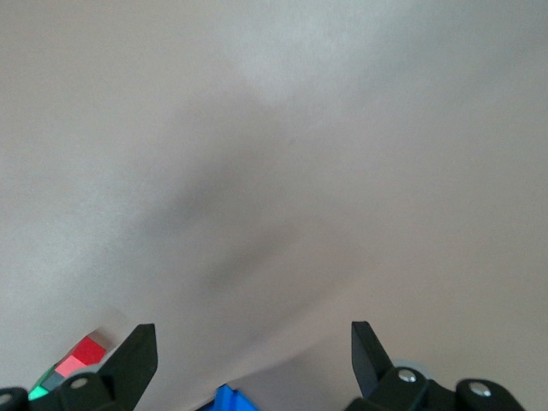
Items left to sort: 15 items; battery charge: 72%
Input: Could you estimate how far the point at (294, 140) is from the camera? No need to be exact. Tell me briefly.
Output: Roughly 14 inches from the viewpoint.
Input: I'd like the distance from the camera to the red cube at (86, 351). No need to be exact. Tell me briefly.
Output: Approximately 17 inches.
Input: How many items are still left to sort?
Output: There are 15 items left to sort.
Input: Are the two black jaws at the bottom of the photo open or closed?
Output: Open
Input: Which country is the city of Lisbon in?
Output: Portugal
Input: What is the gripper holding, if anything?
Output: Nothing
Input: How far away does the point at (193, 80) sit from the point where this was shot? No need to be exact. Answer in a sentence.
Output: That's 13 inches.
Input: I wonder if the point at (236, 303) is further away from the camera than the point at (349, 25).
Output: Yes.
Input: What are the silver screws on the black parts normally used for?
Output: They are used to fasten parts together.
